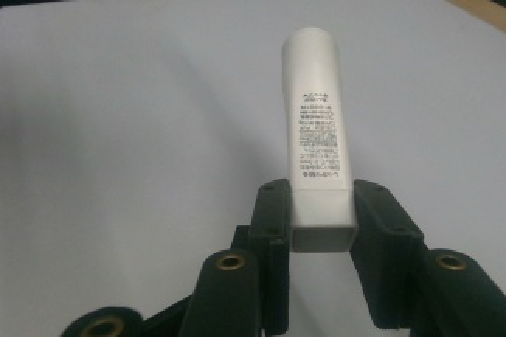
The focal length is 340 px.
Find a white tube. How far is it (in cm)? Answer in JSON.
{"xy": [323, 221], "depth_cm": 7.9}
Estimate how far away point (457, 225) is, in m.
0.16
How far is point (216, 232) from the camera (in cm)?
15.1
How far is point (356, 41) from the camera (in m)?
0.27
